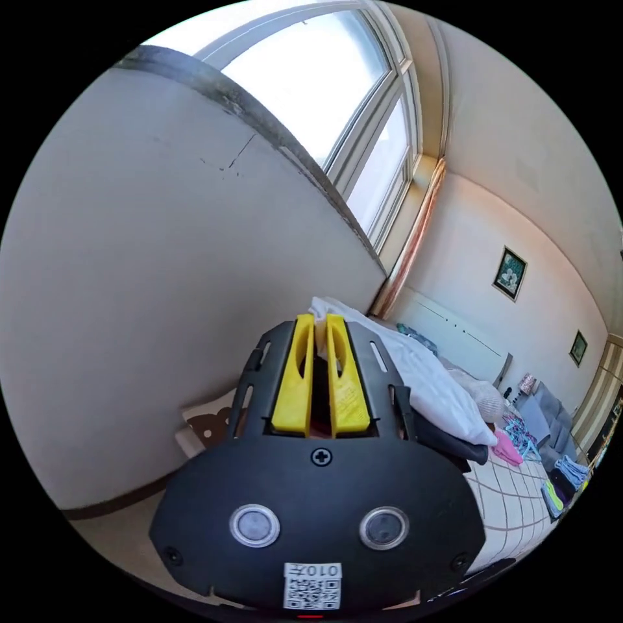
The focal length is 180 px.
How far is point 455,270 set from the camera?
2112mm

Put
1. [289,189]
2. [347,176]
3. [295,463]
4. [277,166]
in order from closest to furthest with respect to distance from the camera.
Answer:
[295,463] < [277,166] < [289,189] < [347,176]

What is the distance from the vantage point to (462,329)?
2.093 meters

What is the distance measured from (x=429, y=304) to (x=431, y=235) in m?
1.021

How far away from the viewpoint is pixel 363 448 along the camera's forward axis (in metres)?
0.048

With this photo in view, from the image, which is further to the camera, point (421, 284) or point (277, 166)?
point (421, 284)

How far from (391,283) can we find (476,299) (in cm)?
134.6

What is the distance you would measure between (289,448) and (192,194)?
0.839ft

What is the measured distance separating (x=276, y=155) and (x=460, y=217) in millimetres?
3098

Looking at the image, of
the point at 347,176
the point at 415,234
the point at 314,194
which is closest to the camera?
the point at 314,194

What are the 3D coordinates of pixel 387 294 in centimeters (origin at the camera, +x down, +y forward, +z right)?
(-31.7, 230.2, 97.7)

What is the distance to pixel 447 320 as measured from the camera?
7.255ft

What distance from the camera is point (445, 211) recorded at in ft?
6.666

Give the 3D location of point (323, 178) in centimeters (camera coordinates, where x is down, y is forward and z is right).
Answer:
(-26.9, 29.2, 1.9)

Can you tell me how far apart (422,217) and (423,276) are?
84.1 cm

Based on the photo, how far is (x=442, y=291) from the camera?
2241mm

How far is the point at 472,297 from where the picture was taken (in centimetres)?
201.6

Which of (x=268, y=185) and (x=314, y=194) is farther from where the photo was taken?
(x=314, y=194)

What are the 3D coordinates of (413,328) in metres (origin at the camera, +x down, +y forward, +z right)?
(0.145, 2.448, 1.459)

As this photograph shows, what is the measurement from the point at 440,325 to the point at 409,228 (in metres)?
1.448

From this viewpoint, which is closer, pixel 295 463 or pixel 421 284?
pixel 295 463

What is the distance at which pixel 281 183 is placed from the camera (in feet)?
0.772

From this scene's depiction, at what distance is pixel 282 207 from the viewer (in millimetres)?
270
